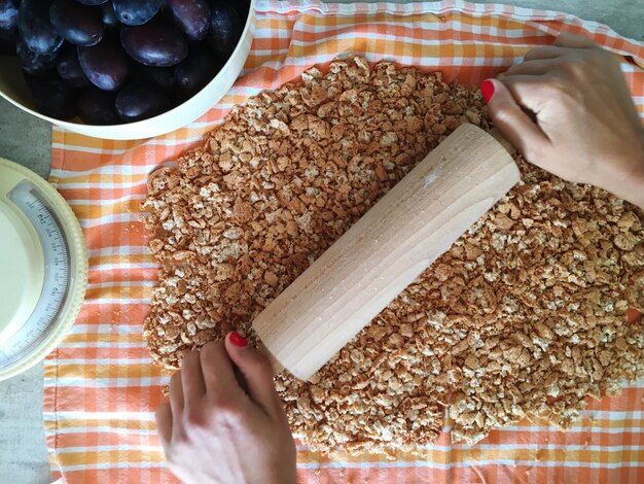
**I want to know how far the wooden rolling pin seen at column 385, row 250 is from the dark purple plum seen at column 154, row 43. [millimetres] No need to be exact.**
About 217 millimetres.

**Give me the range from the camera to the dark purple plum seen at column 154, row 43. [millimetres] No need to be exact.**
About 657 millimetres.

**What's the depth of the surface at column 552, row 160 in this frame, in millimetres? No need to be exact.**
About 729 millimetres.

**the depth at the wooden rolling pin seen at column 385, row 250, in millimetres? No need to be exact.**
About 702 millimetres.

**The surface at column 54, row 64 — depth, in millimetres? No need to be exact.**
About 682 millimetres.

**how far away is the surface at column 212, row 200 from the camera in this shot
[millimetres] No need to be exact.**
About 760 millimetres.

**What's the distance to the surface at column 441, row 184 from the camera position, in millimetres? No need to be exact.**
About 703 millimetres.

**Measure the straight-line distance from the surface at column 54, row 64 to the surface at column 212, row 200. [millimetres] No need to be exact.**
About 159 millimetres.

